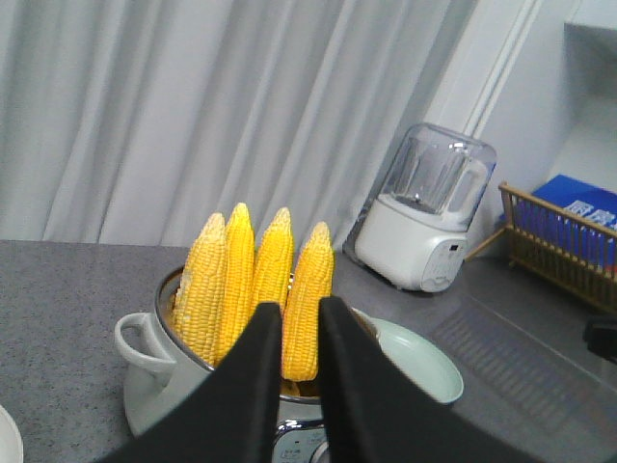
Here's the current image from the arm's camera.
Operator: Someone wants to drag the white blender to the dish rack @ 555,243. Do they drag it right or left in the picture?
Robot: Right.
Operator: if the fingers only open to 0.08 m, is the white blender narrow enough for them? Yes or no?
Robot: No.
